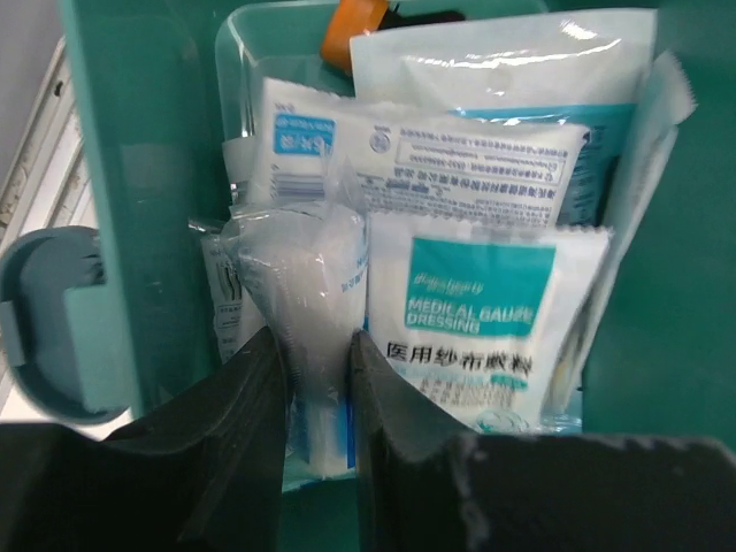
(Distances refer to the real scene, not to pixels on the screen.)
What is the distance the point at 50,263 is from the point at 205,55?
0.359ft

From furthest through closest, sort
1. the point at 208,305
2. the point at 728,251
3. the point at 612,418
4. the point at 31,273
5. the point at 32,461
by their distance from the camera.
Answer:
the point at 612,418, the point at 208,305, the point at 728,251, the point at 31,273, the point at 32,461

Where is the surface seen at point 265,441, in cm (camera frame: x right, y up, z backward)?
(-1.9, -3.1, -9.2)

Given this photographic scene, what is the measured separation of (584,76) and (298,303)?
0.364ft

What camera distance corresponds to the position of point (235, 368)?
10.7cm

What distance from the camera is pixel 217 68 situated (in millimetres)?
202

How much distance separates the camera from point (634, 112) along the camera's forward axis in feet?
0.53

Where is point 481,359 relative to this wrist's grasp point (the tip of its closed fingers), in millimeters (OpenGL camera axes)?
(49, -7, -6)

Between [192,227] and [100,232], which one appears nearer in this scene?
[100,232]

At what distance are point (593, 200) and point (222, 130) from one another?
0.472 ft

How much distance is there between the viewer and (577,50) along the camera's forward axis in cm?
15.5

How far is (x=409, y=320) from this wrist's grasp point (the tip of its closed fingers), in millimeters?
28

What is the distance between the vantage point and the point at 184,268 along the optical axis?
0.14 meters

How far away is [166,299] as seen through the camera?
0.402 ft

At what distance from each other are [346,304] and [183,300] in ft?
0.15

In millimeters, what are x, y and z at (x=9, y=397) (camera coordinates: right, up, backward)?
(-173, -59, -227)

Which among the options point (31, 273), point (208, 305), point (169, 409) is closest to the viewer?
point (169, 409)

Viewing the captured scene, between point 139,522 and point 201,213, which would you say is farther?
point 201,213

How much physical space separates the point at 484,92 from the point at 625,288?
0.09 metres

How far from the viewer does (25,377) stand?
0.380 feet

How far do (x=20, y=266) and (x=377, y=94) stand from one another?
110 millimetres

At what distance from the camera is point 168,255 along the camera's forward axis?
127 mm

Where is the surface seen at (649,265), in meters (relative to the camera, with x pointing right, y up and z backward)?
(0.090, 0.003, -0.166)

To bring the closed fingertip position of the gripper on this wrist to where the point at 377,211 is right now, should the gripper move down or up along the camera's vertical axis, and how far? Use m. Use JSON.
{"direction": "up", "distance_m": 0.036}

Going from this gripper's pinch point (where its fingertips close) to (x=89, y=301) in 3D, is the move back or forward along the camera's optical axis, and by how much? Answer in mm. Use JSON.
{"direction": "back", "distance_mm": 52}

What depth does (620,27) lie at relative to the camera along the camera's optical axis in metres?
0.16
